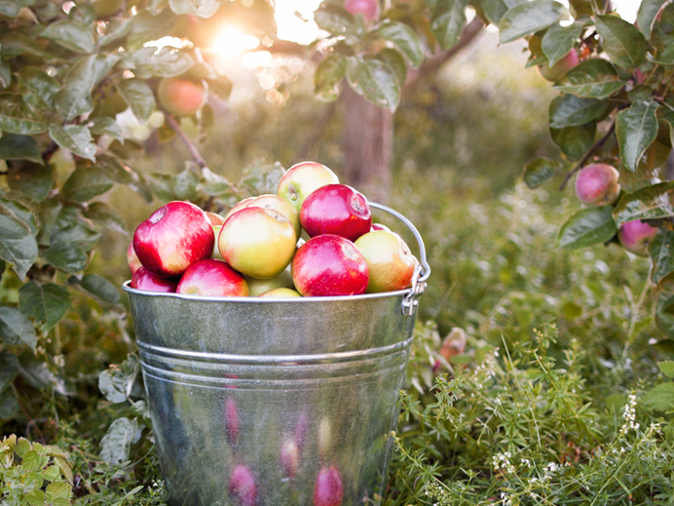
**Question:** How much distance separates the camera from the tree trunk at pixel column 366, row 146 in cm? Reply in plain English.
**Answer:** Its depth is about 211.3 cm.

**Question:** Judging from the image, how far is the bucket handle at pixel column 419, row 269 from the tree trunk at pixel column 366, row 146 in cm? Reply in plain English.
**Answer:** Around 144.7 cm.

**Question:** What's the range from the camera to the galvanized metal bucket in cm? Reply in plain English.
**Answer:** 65.7 cm or so.

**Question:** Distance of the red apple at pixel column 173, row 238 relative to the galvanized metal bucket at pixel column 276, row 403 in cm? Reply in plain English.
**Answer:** About 18.2 cm apart.

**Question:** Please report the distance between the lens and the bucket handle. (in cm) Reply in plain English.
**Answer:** Somewhere near 72.1 cm.

